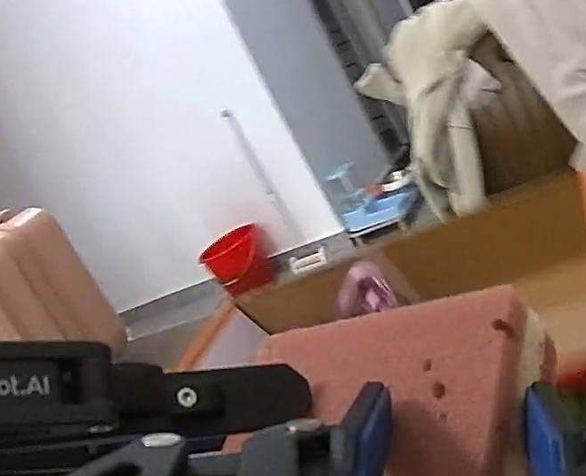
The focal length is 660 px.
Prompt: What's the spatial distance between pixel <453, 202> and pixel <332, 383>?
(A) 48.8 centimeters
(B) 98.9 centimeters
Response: B

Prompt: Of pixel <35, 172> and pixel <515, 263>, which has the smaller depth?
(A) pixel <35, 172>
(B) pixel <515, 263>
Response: B

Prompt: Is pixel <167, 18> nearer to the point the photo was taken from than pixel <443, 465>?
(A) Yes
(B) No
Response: B

